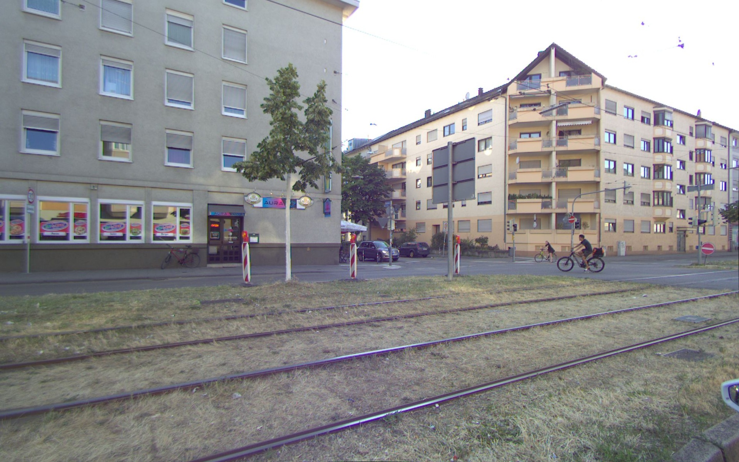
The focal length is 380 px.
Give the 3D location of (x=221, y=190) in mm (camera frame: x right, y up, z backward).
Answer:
(-7581, 2078, -18991)

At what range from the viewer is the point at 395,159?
53.9 metres

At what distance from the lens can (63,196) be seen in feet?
51.9

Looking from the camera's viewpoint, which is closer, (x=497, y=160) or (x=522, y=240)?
(x=522, y=240)

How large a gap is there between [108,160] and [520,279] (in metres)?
17.4

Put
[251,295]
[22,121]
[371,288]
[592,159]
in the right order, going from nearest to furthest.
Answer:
[251,295], [371,288], [22,121], [592,159]

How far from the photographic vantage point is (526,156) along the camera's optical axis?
3769 centimetres

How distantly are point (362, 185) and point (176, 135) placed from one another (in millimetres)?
29827

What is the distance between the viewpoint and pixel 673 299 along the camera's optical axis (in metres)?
8.63

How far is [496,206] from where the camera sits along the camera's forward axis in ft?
127

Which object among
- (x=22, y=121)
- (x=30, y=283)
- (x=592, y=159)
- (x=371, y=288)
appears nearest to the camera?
(x=371, y=288)

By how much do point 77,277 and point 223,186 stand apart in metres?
7.32

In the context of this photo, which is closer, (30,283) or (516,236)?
(30,283)

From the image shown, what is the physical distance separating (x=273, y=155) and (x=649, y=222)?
45.1 meters

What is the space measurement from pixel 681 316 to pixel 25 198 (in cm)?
2073

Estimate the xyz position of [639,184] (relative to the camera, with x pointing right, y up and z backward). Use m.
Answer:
(28.32, 5.05, -40.08)

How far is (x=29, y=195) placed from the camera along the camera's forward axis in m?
15.0

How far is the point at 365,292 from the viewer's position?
29.6 ft

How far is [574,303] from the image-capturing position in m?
8.15

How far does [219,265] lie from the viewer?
17.7m

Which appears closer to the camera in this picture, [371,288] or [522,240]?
[371,288]

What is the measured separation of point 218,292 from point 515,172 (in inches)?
1297

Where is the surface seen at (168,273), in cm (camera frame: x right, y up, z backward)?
(-805, -151, -1498)
